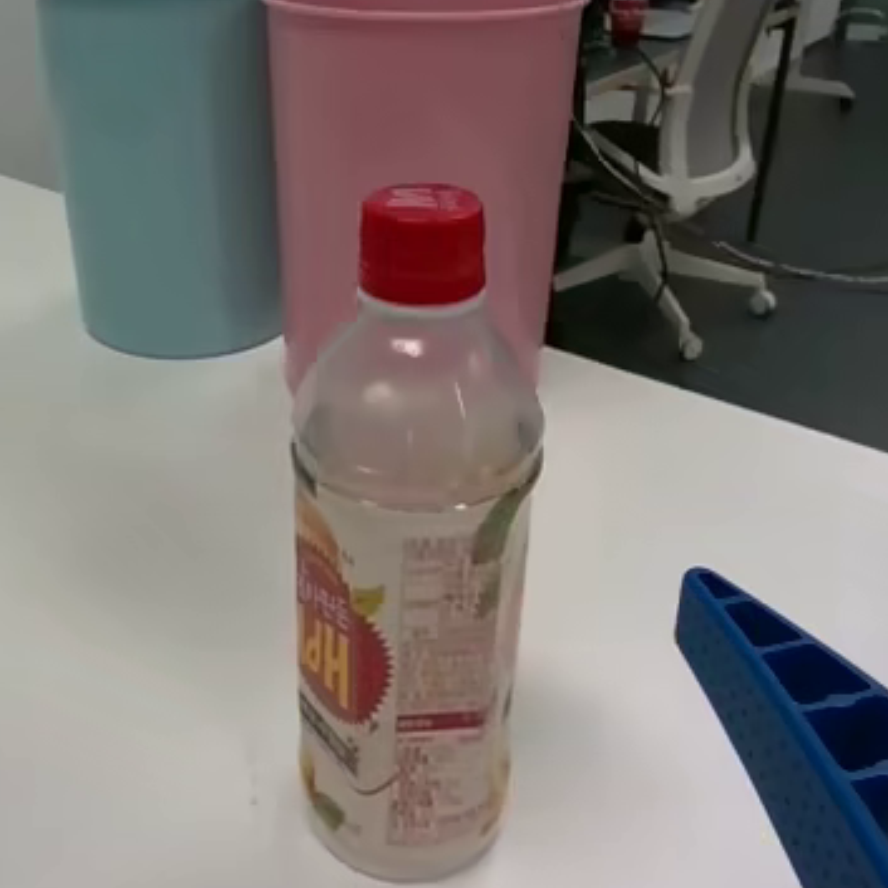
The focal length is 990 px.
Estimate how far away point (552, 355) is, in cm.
61.6
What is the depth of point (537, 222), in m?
0.50
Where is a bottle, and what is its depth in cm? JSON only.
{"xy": [416, 549], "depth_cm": 24.8}
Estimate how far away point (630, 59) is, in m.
2.05
